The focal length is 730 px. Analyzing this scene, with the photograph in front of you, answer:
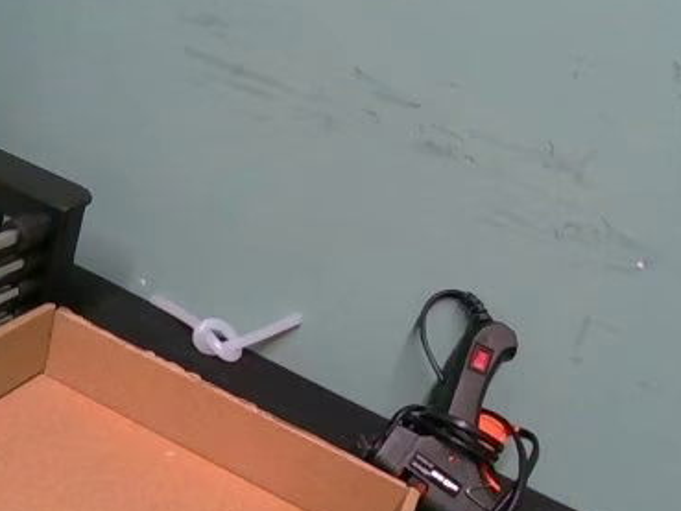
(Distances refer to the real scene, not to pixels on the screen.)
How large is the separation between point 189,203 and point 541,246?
207 mm

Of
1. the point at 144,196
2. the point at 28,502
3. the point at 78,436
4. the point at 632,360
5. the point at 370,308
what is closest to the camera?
the point at 28,502

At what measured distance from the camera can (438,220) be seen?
39.2 centimetres

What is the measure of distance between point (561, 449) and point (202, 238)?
24.7cm

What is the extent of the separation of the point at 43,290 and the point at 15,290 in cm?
1.6

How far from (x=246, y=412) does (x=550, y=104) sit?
21.0cm

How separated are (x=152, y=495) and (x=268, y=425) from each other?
0.197 ft

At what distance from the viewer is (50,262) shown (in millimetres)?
356

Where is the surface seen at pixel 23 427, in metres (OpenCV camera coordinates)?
(-0.145, 0.079, 0.331)

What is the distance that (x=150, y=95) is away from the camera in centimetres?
43.3

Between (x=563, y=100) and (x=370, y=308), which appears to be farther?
(x=370, y=308)

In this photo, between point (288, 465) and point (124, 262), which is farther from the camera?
point (124, 262)

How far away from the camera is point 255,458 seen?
1.119 ft

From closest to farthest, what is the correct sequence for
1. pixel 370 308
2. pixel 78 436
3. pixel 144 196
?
pixel 78 436, pixel 370 308, pixel 144 196

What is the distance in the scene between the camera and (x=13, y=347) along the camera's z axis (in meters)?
0.336

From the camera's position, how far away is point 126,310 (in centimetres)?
45.1

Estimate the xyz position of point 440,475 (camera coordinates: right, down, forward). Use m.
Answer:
(0.048, 0.106, 0.342)

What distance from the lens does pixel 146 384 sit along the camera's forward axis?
35.1 cm

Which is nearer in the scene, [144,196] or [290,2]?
[290,2]

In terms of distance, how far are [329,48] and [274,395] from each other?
19.3 centimetres

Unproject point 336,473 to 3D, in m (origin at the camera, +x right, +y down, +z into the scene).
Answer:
(-0.002, 0.101, 0.330)

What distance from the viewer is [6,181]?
1.162 ft

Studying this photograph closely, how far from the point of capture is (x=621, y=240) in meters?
0.367
